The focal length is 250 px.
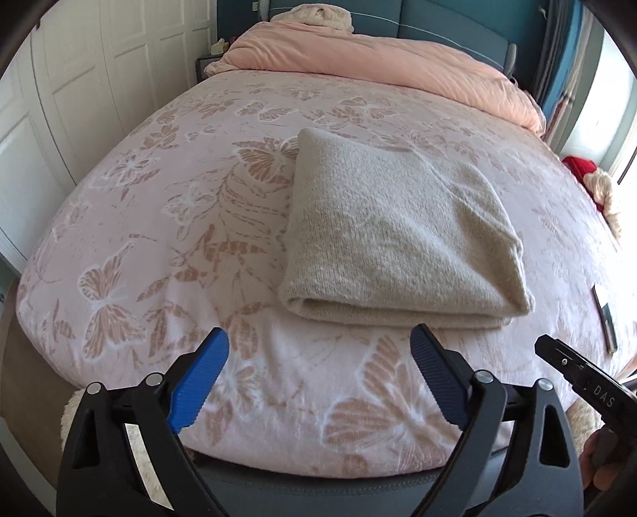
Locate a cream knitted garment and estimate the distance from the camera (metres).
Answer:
(398, 238), 0.191 metres

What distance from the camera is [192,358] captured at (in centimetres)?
8.1

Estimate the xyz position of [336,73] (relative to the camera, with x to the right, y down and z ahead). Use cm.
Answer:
(6.8, -69.2, 72.2)

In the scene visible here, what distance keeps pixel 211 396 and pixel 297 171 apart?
23.9 centimetres

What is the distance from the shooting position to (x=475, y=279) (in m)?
0.180

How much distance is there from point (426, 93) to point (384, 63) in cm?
21.9

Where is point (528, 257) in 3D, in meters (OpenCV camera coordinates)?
(0.335, -0.002, 0.282)

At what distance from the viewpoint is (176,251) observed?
0.752ft

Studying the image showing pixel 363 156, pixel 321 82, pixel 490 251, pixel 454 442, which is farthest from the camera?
pixel 321 82

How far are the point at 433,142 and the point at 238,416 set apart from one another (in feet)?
1.891

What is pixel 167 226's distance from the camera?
24.7 cm

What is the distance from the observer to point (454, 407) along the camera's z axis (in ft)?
0.211

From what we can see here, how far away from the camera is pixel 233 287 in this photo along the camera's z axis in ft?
0.703

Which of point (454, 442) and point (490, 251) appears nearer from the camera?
point (454, 442)

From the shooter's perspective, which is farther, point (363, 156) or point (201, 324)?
point (363, 156)

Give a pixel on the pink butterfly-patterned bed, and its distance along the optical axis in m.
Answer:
[159,222], 0.249 m

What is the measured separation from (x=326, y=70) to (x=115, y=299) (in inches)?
36.98

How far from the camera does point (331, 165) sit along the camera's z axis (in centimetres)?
23.4

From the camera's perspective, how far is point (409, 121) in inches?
20.18

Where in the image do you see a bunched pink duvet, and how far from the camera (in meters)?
(378, 52), 0.663 meters
